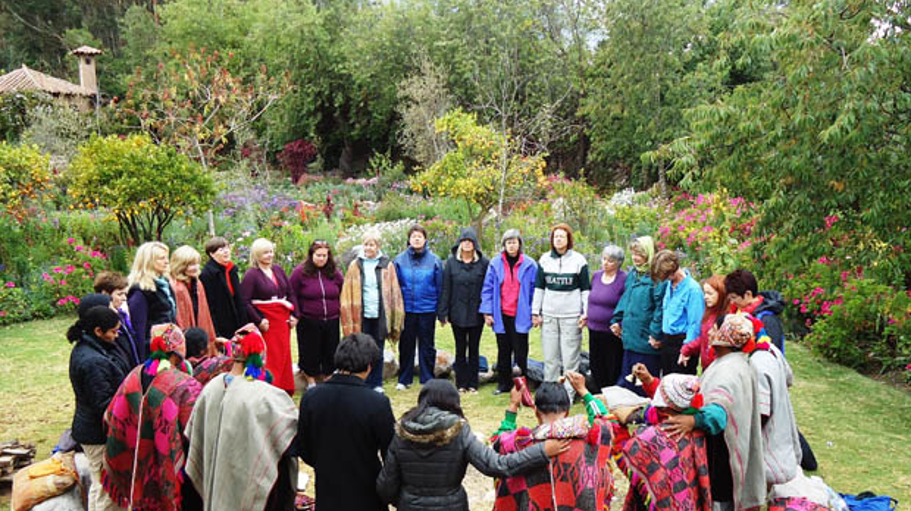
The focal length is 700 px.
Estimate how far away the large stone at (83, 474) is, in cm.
477.7
